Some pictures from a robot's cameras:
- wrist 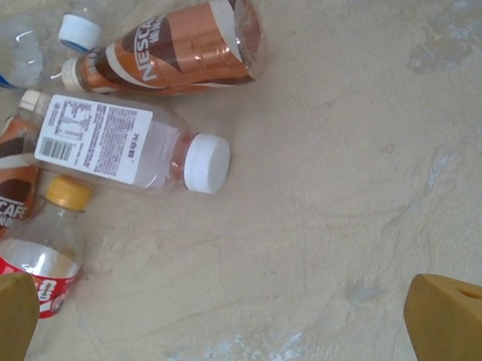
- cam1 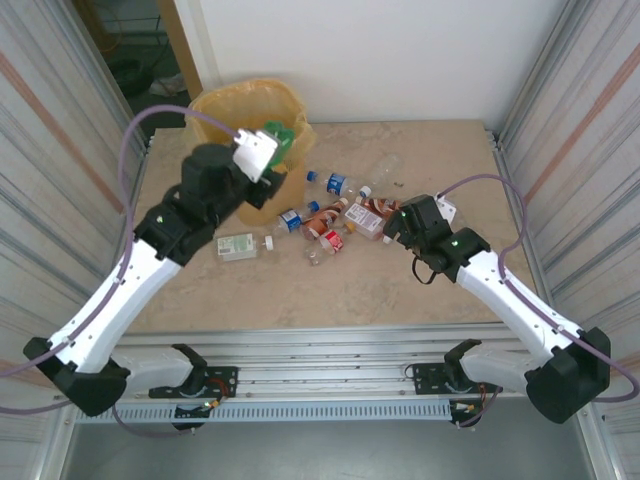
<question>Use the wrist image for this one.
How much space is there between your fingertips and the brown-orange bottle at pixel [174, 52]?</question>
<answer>18.1 cm</answer>
